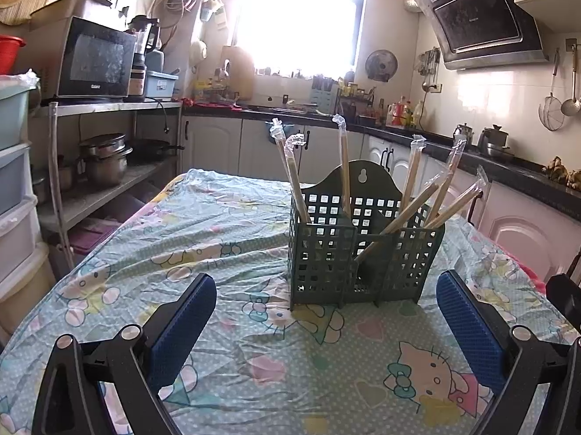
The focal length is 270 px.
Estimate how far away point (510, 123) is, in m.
1.129
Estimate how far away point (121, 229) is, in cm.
36.3
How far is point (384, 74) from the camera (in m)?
2.160
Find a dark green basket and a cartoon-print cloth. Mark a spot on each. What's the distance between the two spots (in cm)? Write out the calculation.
Dark green basket: at (323, 248), depth ≈ 27.5 cm
Cartoon-print cloth: at (365, 394), depth ≈ 18.8 cm
Gap across the image ≈ 12.3 cm
Depth gap = 27.5 − 18.8 = 8.7 cm
Total distance = √(gap across the image² + depth gap²) = √(12.3² + 8.7²) = 15.1 cm
